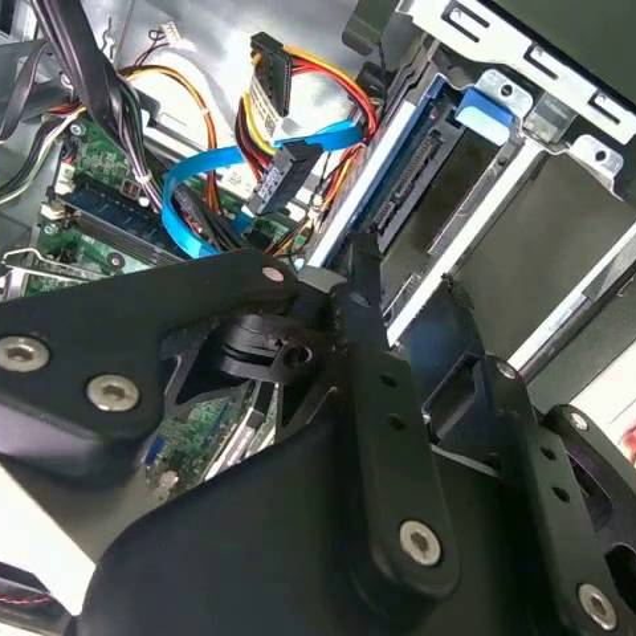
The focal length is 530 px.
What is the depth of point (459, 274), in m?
0.346
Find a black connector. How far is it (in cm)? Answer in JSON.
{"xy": [293, 162], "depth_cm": 13.9}
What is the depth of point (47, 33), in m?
0.190
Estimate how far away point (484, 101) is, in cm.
15.3
